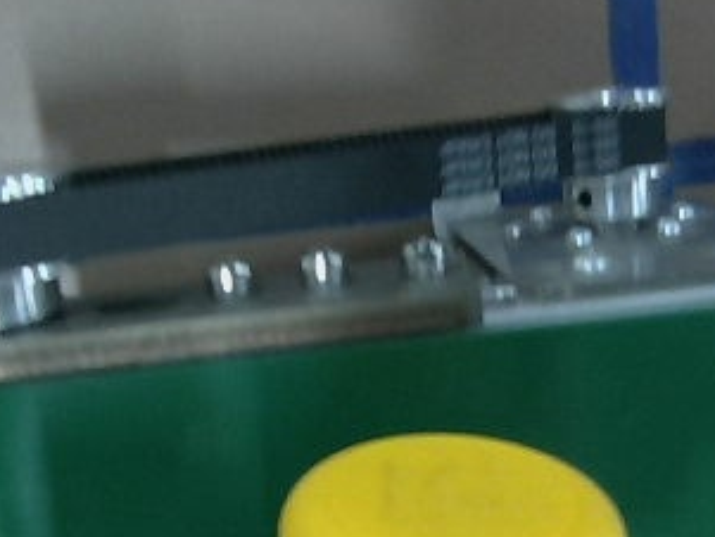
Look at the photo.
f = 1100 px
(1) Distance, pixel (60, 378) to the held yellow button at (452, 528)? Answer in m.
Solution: 0.06
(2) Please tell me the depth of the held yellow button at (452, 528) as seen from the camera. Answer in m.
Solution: 0.13
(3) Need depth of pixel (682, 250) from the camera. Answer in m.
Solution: 0.17
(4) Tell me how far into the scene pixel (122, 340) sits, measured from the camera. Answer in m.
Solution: 0.15
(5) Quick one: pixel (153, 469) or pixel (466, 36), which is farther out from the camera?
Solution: pixel (466, 36)
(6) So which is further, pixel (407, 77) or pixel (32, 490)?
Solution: pixel (407, 77)
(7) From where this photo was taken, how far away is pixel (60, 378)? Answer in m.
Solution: 0.15
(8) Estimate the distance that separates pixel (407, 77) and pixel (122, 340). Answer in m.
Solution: 0.09
